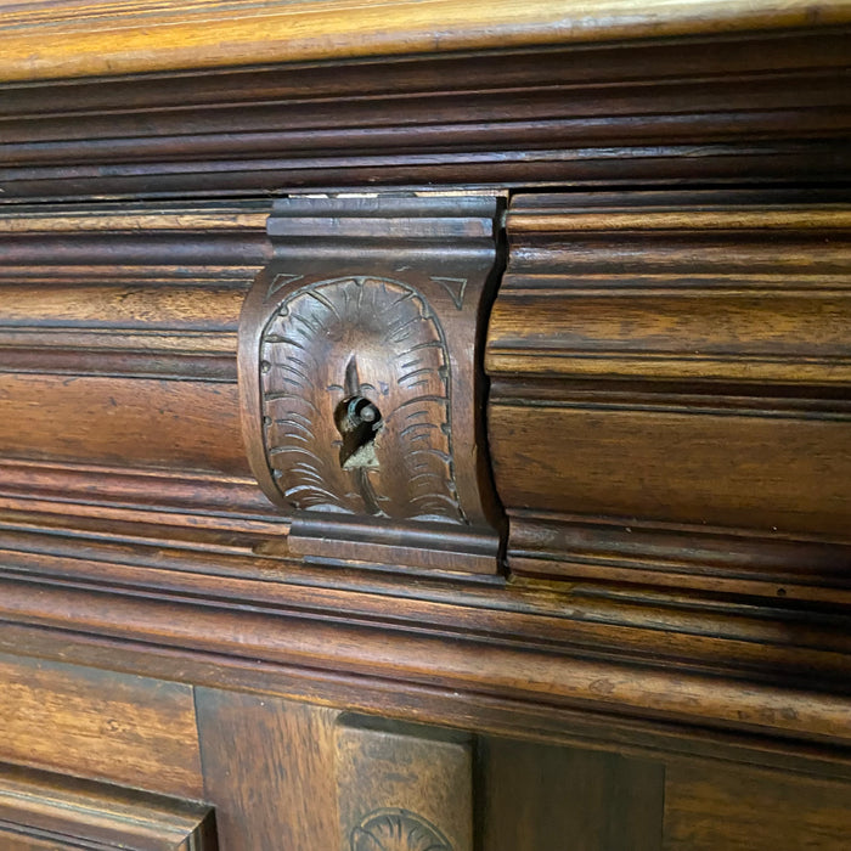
The length of the carved wooden escutcheon is about 12.0 centimeters.
The longest side of the keyhole is approximately 2.4 centimeters.
The keyhole appears at a camera distance of 41.5 centimeters.
Side to side, the width of the carved rosette located at column 375, row 371 is about 6.4 centimeters.
